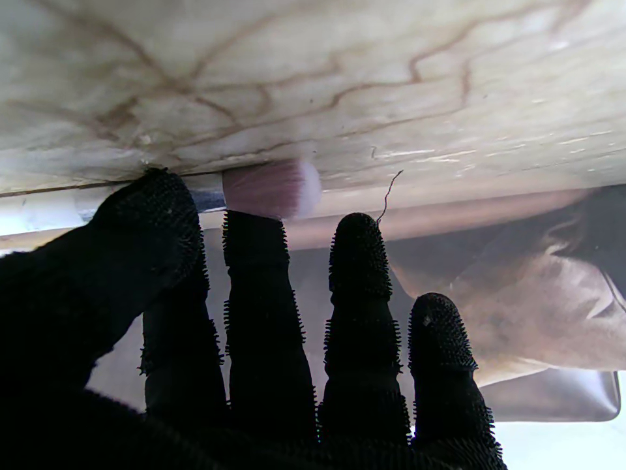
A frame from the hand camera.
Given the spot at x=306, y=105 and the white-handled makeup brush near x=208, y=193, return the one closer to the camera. the spot at x=306, y=105
